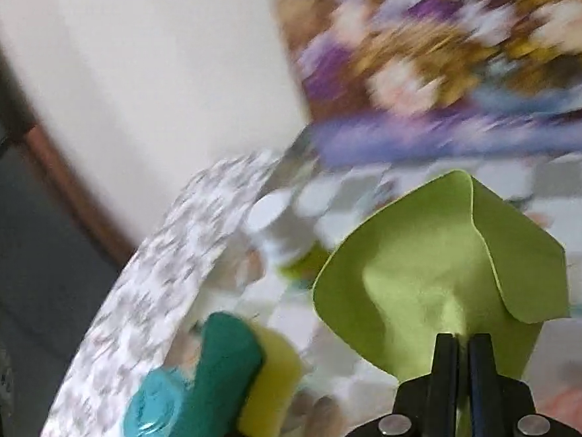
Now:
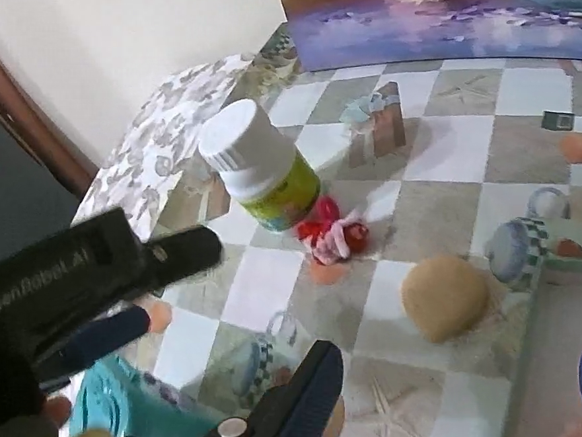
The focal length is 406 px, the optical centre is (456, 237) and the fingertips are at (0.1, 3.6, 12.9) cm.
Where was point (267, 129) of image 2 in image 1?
[296, 214]
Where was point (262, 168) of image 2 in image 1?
[291, 242]
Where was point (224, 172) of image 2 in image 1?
[262, 246]
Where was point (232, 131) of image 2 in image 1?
[269, 215]
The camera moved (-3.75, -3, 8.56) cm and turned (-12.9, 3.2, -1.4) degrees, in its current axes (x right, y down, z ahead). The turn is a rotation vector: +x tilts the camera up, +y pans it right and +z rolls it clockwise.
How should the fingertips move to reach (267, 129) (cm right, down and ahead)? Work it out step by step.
Match in image 1: (296, 214)
Lens distortion: too large to triangulate
Depth by eye ≈ 23.4 cm
Right of the camera ≈ -12.1 cm
Down from the camera ≈ -7.0 cm
From the fingertips = (right, down, depth) − fingertips = (-12.1, -7.0, 23.4) − (0.1, 3.6, 12.9) = (-12.2, -10.6, 10.5) cm
If I closed now, would that point be between the fingertips? no
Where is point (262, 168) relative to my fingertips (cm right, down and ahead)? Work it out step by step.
Match in image 1: (291, 242)
Lens distortion: too large to triangulate
Depth by eye ≈ 23.7 cm
Right of the camera ≈ -12.5 cm
Down from the camera ≈ -4.5 cm
From the fingertips = (right, down, depth) − fingertips = (-12.5, -4.5, 23.7) − (0.1, 3.6, 12.9) = (-12.6, -8.1, 10.8) cm
If I closed now, would that point be between the fingertips? no
